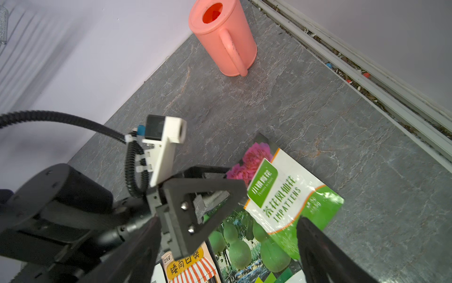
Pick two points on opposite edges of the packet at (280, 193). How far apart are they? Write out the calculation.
Actual span ≈ 10.1 cm
Edge pixels: (257, 222), (302, 166)
Span in pixels = √((302 - 257)² + (222 - 166)²) = 72 px
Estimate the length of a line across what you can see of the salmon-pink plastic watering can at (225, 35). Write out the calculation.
Actual span ≈ 9.0 cm
Edge pixels: (202, 44), (249, 27)
Span in pixels = √((249 - 202)² + (44 - 27)²) = 50 px
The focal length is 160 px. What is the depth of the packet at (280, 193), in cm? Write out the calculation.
Depth = focal length · actual span / span in pixels = 160 · 10.1 / 72 = 22.4 cm
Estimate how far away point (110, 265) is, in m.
0.064
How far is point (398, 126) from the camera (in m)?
0.209
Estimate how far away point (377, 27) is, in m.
0.225
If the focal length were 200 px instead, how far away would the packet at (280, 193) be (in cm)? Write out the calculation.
Depth = focal length · actual span / span in pixels = 200 · 10.1 / 72 = 28.1 cm
